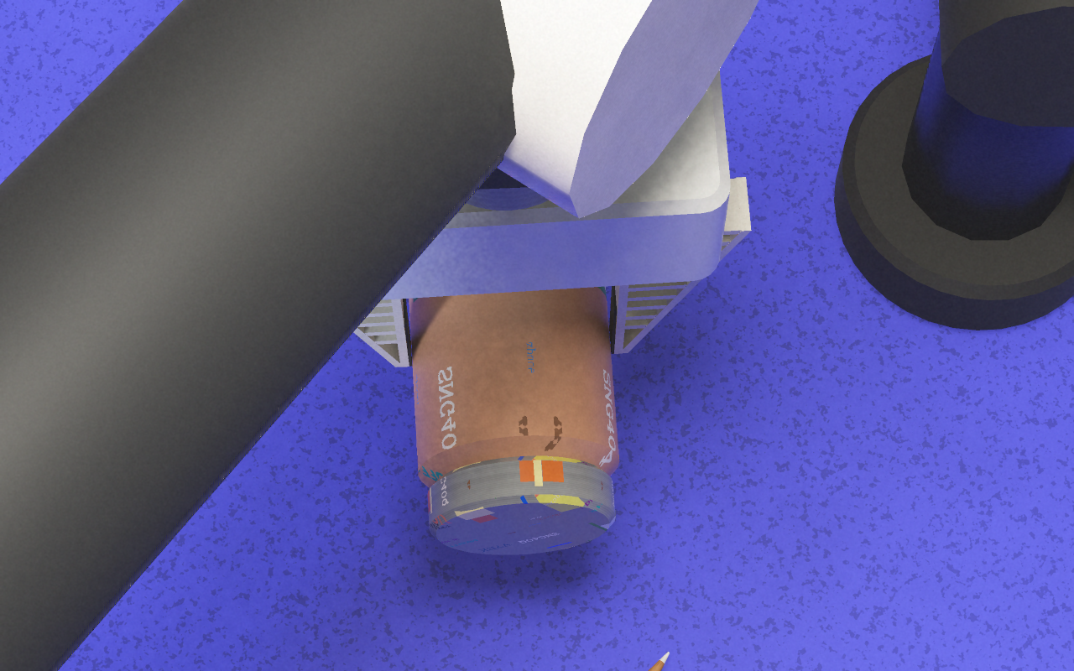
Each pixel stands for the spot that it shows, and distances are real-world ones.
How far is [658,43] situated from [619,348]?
0.294 meters

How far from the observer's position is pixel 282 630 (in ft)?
3.352

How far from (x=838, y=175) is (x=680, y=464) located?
125 millimetres

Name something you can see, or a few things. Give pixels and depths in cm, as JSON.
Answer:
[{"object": "jar", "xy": [515, 418], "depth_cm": 88.2}]

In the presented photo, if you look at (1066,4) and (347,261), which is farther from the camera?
(1066,4)

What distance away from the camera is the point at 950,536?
1040mm

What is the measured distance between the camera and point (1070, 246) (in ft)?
3.439

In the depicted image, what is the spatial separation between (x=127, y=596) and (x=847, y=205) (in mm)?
296

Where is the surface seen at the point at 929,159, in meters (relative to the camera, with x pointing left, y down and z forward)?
(-0.138, -0.062, 1.022)

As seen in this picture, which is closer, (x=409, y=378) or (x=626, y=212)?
(x=626, y=212)

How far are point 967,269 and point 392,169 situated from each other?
1.585 ft

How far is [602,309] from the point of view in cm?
91.6

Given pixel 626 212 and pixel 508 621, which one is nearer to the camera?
pixel 626 212

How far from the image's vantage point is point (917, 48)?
3.674ft

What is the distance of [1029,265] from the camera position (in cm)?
104.5

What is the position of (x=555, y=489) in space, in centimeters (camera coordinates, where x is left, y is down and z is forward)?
(-0.6, 4.7, 87.9)

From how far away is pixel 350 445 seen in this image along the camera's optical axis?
1.050 meters

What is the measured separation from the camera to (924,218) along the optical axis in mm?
1052
